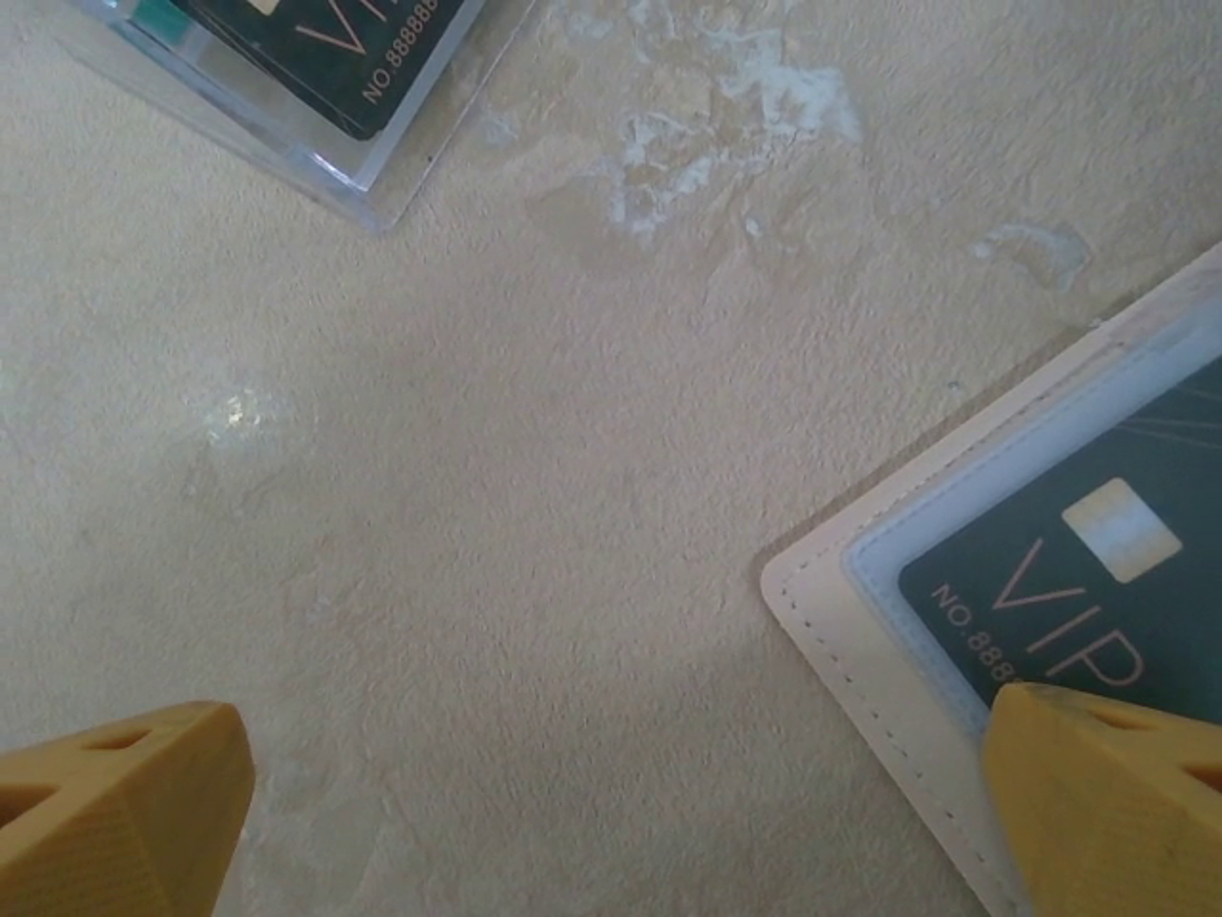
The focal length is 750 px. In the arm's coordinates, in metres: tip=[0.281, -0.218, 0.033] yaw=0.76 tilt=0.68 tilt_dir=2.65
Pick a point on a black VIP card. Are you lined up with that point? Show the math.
Black VIP card: pixel (1083, 583)
Spot straight below the gripper: (640, 704)
Error right in the picture ≈ 0.060 m
Error up in the picture ≈ 0.018 m
Picture right, in the arm's axes = (cos(yaw), sin(yaw)) = (cos(0.76), sin(0.76)) = (0.725, 0.689)
Picture up, in the arm's axes = (-sin(yaw), cos(yaw)) = (-0.689, 0.725)
Move = error right × picture right + error up × picture up = 0.060 × (0.725, 0.689) + 0.018 × (-0.689, 0.725) = (0.031, 0.054) m
Target = tip + move = (0.281, -0.218) + (0.031, 0.054) = (0.312, -0.164) m
Distance to move = √(0.031² + 0.054²) = 0.062 m
Lined up (within 0.02 m)? 0.062 ≥ 0.02, so no
